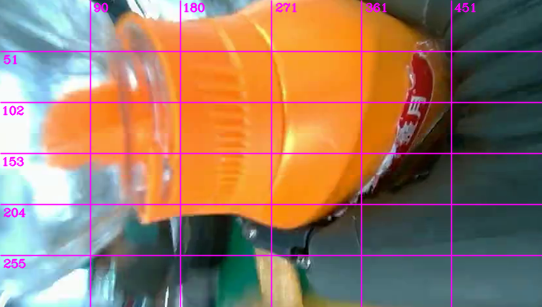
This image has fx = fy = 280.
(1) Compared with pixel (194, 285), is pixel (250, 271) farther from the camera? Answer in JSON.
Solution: {"value": false}
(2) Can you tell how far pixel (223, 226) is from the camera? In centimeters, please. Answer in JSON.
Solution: {"value_cm": 81.2}
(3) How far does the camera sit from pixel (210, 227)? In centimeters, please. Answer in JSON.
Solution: {"value_cm": 79.1}
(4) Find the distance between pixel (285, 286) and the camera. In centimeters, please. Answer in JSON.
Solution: {"value_cm": 43.4}
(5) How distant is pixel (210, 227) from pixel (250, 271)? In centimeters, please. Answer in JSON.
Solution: {"value_cm": 19.7}
